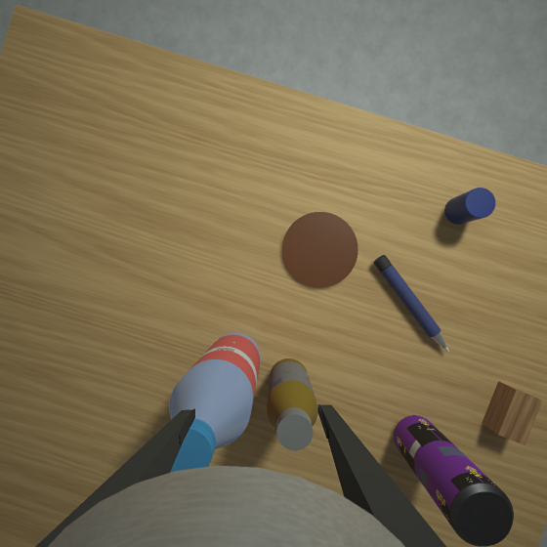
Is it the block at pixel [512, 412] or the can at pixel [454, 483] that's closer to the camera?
The can, I think.
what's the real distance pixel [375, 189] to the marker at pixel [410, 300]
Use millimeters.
~146 mm
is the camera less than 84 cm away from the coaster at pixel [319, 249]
yes
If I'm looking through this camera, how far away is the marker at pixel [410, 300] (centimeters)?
The marker at pixel [410, 300] sits about 37.2 cm away.
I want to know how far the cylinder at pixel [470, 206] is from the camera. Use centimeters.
Close to 34.6 cm.
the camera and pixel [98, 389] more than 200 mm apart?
yes
